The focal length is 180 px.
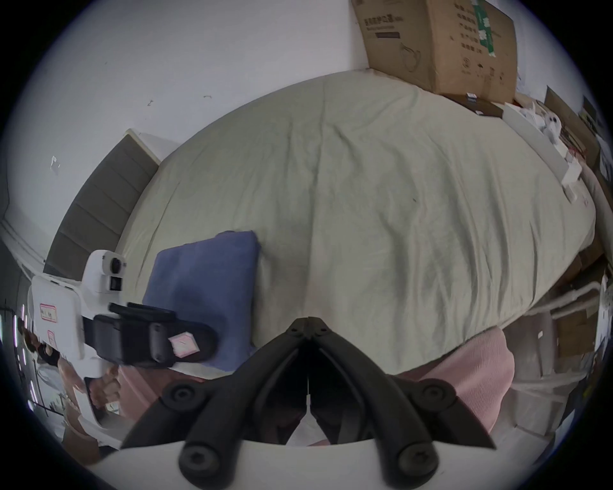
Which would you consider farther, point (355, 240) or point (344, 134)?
point (344, 134)

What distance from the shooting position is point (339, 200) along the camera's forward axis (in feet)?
0.797

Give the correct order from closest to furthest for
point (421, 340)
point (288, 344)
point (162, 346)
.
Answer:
point (288, 344) < point (162, 346) < point (421, 340)

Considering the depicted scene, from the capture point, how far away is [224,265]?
0.707 ft

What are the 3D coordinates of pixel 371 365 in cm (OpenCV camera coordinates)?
(2.6, 4.8, 5.9)

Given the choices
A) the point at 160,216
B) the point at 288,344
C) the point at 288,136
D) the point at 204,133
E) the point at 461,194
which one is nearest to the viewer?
the point at 288,344

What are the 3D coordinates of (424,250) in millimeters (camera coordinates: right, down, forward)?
(132, 5, 175)

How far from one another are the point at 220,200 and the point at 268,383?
36.1 centimetres

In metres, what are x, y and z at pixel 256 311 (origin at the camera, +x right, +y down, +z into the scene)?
(-0.059, 0.080, 0.204)

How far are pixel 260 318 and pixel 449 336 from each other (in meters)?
0.207

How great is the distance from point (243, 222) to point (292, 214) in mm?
88

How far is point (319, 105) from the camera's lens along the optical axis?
1.447ft

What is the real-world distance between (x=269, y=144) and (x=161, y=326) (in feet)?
1.370

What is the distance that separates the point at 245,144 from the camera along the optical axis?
0.439m

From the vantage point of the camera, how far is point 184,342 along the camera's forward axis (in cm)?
10.9

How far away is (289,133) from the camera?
386 mm

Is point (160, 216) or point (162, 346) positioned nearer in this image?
point (162, 346)

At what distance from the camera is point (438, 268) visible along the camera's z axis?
161mm

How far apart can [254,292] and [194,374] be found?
160mm

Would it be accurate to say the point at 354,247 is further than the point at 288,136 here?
No

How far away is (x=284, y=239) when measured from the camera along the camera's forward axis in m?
0.241

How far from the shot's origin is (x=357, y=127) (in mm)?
323

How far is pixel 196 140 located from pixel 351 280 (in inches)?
39.23
